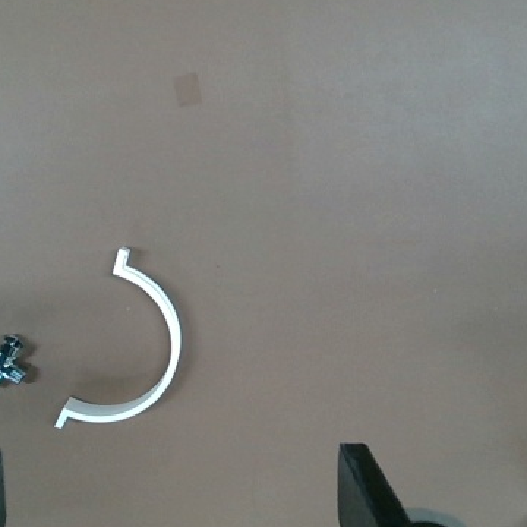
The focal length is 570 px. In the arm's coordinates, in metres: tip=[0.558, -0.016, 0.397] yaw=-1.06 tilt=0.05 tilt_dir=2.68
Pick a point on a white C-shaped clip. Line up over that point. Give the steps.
White C-shaped clip: at (79, 410)
Where the gripper would land: (215, 261)
Error right in the image ≈ -0.139 m
Error up in the image ≈ -0.147 m
Image right, in the arm's axes = (cos(yaw), sin(yaw)) = (cos(-1.06), sin(-1.06)) = (0.489, -0.872)
Image up, in the arm's axes = (-sin(yaw), cos(yaw)) = (0.872, 0.489)
Move = error right × image right + error up × image up = -0.139 × (0.489, -0.872) + (-0.147) × (0.872, 0.489) = (-0.196, 0.049) m
Target = tip + move = (0.558, -0.016) + (-0.196, 0.049) = (0.362, 0.033) m
Distance to move = √((-0.196)² + 0.049²) = 0.202 m
Lined up already (within 0.02 m)? 0.202 ≥ 0.02, so no
